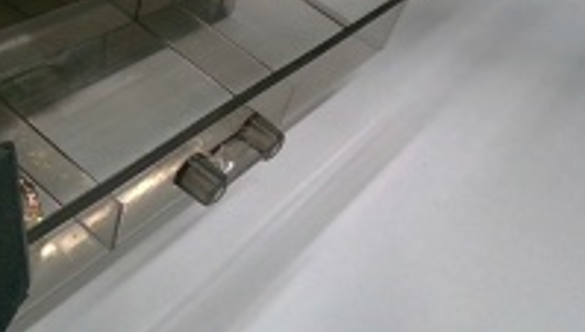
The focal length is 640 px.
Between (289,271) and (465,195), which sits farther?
(465,195)

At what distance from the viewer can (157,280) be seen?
0.634 ft

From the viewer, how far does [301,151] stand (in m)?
0.251

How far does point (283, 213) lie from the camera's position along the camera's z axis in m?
0.226

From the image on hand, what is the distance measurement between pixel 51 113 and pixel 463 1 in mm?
257

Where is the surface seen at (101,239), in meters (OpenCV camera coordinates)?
(-0.045, 0.017, 0.149)

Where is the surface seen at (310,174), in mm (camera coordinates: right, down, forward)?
(7, 3, 243)

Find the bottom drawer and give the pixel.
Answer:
(142,74)

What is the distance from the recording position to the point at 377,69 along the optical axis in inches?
12.08

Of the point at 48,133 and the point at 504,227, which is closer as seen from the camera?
the point at 48,133

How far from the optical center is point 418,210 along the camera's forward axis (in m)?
0.243

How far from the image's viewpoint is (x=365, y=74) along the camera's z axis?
300mm

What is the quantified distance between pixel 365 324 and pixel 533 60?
0.214 metres

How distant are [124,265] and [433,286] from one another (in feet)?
0.332

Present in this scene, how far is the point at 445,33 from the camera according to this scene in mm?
349

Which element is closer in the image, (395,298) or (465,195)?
(395,298)

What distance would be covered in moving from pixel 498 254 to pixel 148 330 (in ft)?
0.420

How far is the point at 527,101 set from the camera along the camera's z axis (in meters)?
0.319
